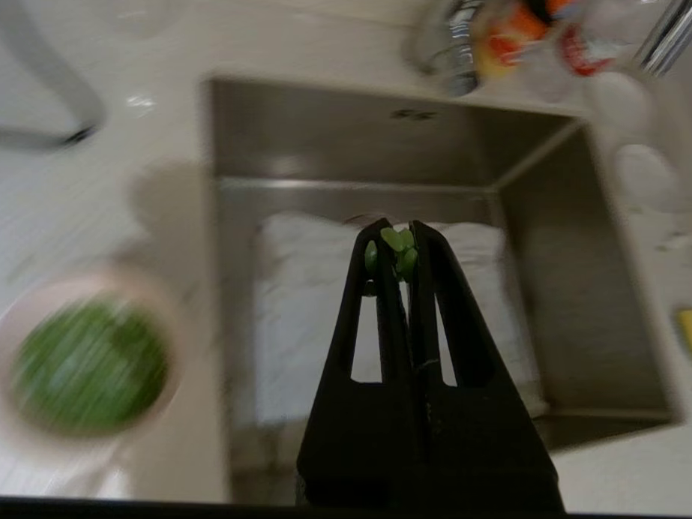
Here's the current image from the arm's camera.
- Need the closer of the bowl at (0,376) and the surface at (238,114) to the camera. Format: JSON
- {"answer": "bowl at (0,376)"}
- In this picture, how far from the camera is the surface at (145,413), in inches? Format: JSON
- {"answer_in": 13.4}
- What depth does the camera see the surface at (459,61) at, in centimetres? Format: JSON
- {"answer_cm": 49.2}
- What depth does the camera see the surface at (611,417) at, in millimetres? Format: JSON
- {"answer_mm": 598}
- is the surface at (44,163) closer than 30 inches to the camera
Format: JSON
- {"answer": true}
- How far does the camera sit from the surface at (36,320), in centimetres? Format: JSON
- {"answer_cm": 34.5}
